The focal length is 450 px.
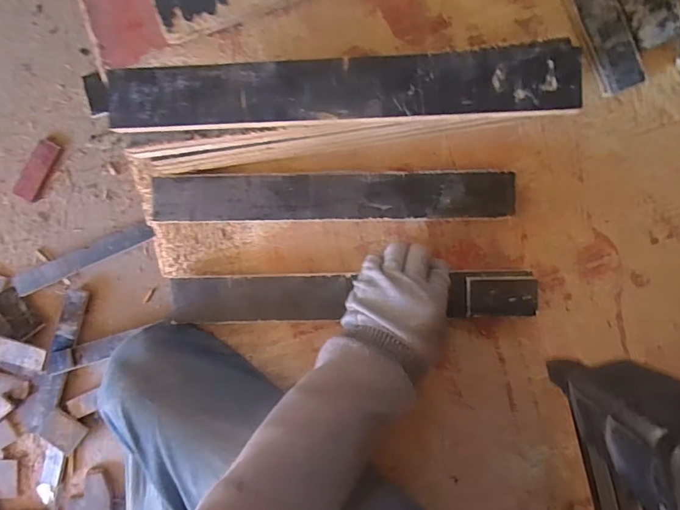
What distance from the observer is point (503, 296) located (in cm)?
44.5

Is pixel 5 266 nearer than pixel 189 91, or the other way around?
pixel 189 91

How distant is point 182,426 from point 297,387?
13.5 centimetres

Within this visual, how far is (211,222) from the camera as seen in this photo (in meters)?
0.484

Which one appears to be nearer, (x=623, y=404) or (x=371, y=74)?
(x=623, y=404)

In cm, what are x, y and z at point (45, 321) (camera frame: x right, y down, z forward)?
(-74.3, 16.7, 113.4)

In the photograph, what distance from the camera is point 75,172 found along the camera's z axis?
113.1 centimetres

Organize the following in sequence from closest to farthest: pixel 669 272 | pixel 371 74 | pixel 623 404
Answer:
pixel 623 404 < pixel 371 74 < pixel 669 272

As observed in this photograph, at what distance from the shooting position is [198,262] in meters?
0.487

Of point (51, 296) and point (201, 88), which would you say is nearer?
point (201, 88)

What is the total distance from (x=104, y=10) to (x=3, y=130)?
2.796 feet

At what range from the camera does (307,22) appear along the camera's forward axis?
1.526 feet

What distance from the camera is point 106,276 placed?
3.754 ft

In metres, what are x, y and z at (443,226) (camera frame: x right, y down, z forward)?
(0.109, -0.030, 0.475)

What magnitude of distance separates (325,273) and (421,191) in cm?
12.8

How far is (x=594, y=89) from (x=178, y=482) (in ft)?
1.810

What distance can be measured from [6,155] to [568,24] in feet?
4.102

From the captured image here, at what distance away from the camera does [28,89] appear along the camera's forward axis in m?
1.114

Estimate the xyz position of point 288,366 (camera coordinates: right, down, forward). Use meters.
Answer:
(-0.056, 0.120, 0.484)

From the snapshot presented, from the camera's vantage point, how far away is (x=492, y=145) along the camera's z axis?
1.517 feet

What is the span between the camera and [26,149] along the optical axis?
1111 mm

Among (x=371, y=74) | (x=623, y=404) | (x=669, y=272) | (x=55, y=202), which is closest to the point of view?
(x=623, y=404)

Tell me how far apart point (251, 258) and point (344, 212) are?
0.113m
